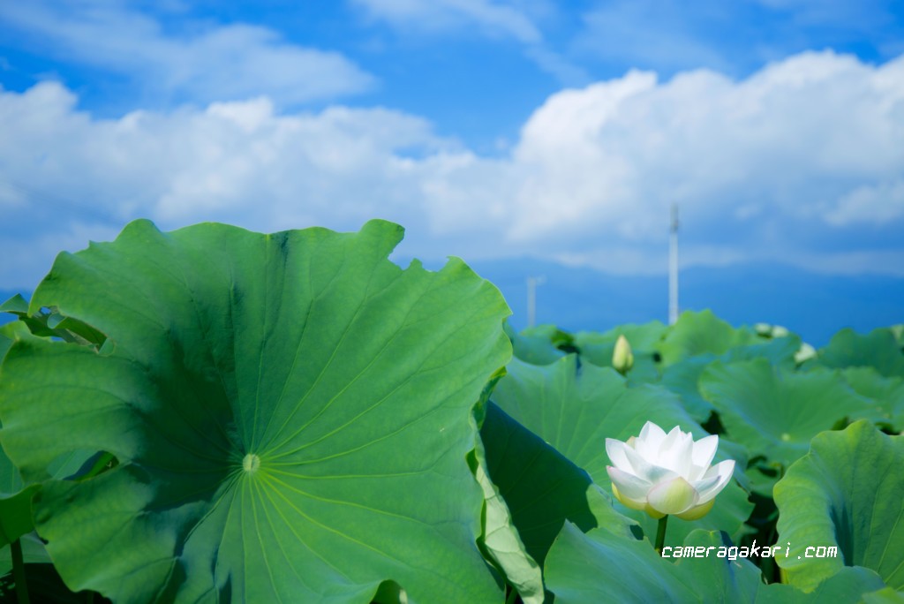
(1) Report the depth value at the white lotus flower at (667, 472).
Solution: 1.657 meters
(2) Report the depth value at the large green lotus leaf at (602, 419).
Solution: 2.075 meters
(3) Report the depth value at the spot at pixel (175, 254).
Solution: 1.647 meters
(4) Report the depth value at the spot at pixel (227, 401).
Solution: 1.614 meters
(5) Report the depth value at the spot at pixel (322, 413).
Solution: 1.624 meters
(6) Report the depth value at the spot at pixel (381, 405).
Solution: 1.615 meters
